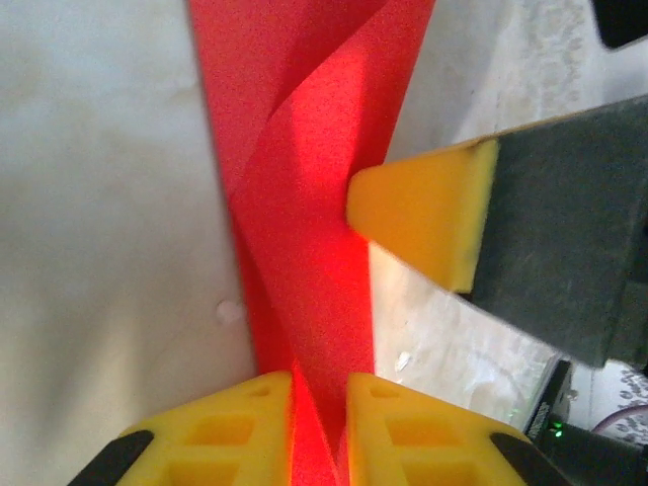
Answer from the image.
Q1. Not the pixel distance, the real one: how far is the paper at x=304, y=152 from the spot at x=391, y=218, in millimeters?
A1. 26 millimeters

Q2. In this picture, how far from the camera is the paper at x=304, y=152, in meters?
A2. 0.095 meters

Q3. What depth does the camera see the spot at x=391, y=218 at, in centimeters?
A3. 9.6 centimeters

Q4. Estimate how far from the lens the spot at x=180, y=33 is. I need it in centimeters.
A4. 7.1 centimeters

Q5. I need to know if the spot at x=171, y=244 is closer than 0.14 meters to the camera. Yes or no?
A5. Yes

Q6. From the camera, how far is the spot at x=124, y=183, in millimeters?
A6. 67 millimeters

